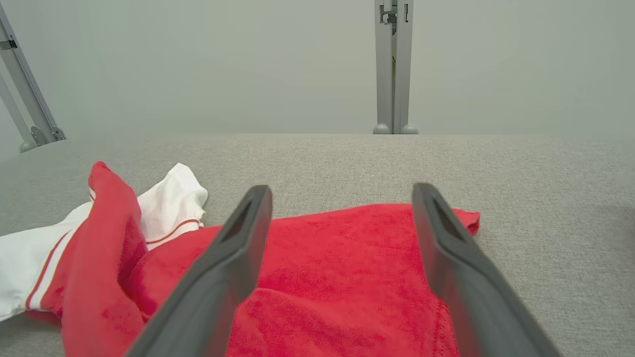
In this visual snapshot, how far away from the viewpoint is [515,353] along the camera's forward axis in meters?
0.061

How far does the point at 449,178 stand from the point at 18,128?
1.093m

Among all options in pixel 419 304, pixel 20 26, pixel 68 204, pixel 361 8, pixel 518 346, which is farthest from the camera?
pixel 20 26

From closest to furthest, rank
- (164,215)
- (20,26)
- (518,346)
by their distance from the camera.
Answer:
(518,346) → (164,215) → (20,26)

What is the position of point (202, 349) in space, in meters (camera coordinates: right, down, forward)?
(-0.020, 0.031, 0.065)

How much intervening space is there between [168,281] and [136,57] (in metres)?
0.846

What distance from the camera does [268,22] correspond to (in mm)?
781

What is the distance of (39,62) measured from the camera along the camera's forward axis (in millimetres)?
966

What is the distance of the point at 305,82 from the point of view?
2.740ft

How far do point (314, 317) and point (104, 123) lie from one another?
1035 mm

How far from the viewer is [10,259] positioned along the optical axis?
0.275 meters

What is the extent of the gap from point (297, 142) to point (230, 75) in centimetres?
47.3

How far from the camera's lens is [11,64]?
94.3 centimetres

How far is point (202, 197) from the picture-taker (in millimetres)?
360

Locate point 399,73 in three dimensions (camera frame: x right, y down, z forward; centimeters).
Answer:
(18.3, -23.1, 77.1)

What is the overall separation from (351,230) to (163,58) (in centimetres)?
80.0

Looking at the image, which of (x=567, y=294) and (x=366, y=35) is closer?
(x=567, y=294)

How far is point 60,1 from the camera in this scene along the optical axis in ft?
2.818

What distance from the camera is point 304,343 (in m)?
0.222

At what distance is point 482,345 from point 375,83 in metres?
0.782

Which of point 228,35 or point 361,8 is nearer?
point 361,8

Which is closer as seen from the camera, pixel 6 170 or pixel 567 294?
pixel 567 294

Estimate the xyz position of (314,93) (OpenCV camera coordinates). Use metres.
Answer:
(-0.007, -0.203, 0.846)
